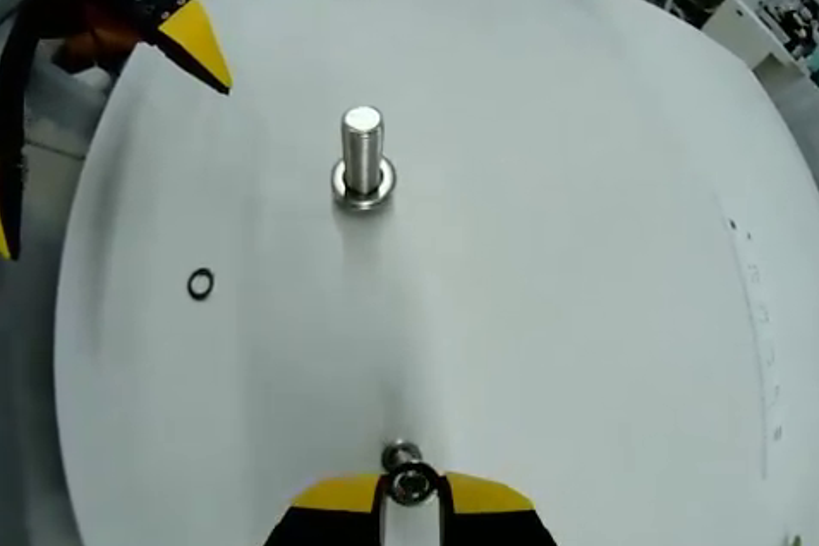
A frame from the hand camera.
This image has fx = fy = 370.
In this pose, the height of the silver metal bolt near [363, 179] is 6.6 centimeters.
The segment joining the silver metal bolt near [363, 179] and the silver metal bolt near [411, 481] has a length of 14.1 centimeters.
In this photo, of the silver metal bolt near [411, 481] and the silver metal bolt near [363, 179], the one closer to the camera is the silver metal bolt near [411, 481].
